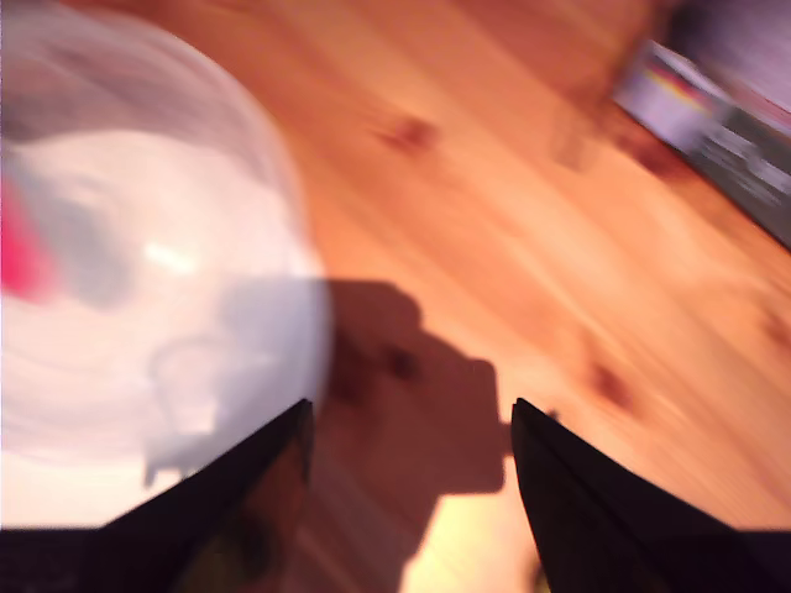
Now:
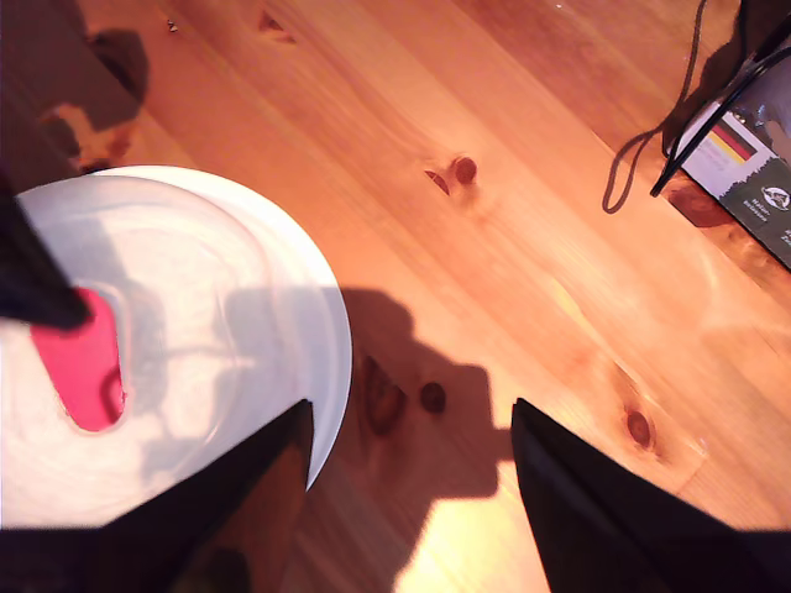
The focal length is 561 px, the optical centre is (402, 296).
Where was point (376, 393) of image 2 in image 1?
[343, 361]
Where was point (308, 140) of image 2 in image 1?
[266, 111]
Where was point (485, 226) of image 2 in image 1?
[448, 191]
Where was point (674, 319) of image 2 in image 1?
[641, 275]
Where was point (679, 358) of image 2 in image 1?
[646, 314]
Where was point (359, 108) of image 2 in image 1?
[317, 76]
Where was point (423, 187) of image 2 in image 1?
[385, 154]
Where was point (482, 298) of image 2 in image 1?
[448, 263]
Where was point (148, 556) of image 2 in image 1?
on the gripper
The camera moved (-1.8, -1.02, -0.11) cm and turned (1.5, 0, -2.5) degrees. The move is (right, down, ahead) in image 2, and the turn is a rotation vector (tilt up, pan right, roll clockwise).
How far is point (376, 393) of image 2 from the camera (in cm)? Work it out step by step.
In image 1: (343, 361)
Lens distortion: small
Corrected for the turn = (343, 361) rotated by (-1.5, 0, 2.5) degrees = (340, 373)
Parallax in x = 340 - 376 = -36 px
Pixels from centre = 340 - 402 = -62 px
Depth = (focal length * move right - pixels from centre * move ahead) / parallax = (561 * (-1.8) - (-62) * (-0.11)) / (-36) = (-1009.8 - 6.82) / (-36) = -1016.62 / (-36) = 28.2 cm
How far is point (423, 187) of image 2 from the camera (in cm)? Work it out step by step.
In image 1: (385, 154)
Lens distortion: small
Corrected for the turn = (385, 154) rotated by (-1.5, 0, 2.5) degrees = (391, 169)
Parallax in x = 391 - 423 = -32 px
Pixels from centre = 391 - 402 = -11 px
Depth = (focal length * move right - pixels from centre * move ahead) / parallax = (561 * (-1.8) - (-11) * (-0.11)) / (-32) = (-1009.8 - 1.21) / (-32) = -1011.01 / (-32) = 31.6 cm
